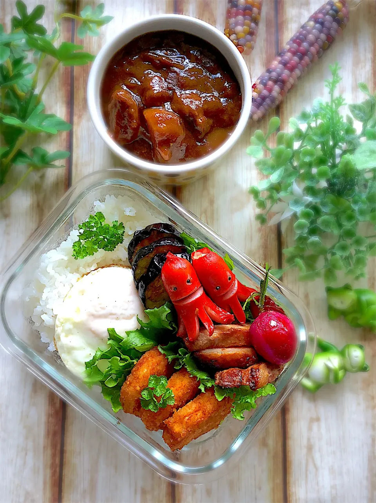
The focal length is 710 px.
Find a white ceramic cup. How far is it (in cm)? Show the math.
Position in the image: (192, 29)
Edges: (170, 183), (171, 14)
Apparent size = sqrt((171 - 170)^2 + (183 - 14)^2) = 169 px
Real size ≈ 10.3 cm
Depth = focal length * real size / apparent size = 710 * 10.3 / 169 = 43.3 cm
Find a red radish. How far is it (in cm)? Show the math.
Position in the image: (274, 337)
Edges: (262, 312), (286, 362)
Apparent size = sqrt((286 - 262)^2 + (362 - 312)^2) = 55 px
Real size ≈ 3.3 cm
Depth = focal length * real size / apparent size = 710 * 3.3 / 55 = 42.6 cm
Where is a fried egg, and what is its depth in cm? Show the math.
Position in the image: (96, 314)
Edges: (62, 359), (131, 270)
Apparent size = sqrt((131 - 62)^2 + (359 - 270)^2) = 113 px
Real size ≈ 7.1 cm
Depth = focal length * real size / apparent size = 710 * 7.1 / 113 = 44.6 cm
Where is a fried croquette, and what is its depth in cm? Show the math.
Position in the image: (195, 419)
Edges: (164, 440), (227, 396)
Apparent size = sqrt((227 - 164)^2 + (440 - 396)^2) = 77 px
Real size ≈ 4.5 cm
Depth = focal length * real size / apparent size = 710 * 4.5 / 77 = 41.5 cm
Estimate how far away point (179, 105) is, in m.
0.423
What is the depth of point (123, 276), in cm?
45.6
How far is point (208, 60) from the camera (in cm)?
43.8
